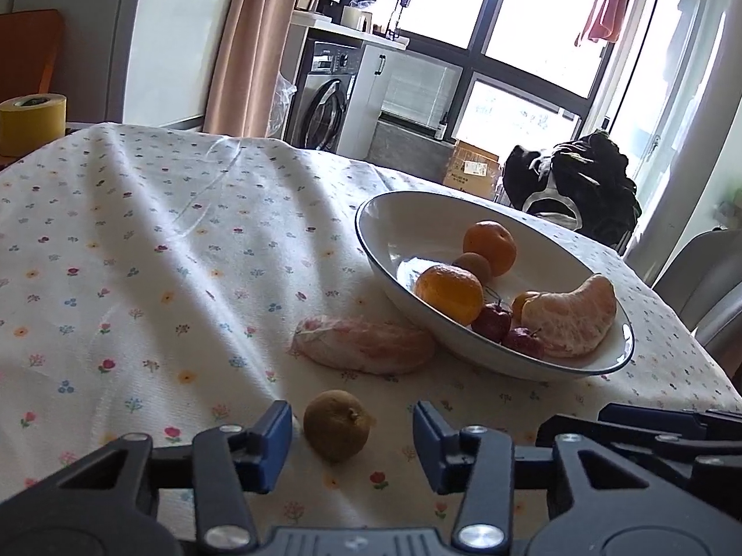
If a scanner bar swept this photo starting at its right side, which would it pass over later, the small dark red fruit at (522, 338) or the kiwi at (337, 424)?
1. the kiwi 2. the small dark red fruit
1
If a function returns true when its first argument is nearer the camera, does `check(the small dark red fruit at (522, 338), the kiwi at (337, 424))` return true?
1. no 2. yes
1
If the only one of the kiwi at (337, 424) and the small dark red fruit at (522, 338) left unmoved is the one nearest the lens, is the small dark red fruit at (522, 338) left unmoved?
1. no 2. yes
1
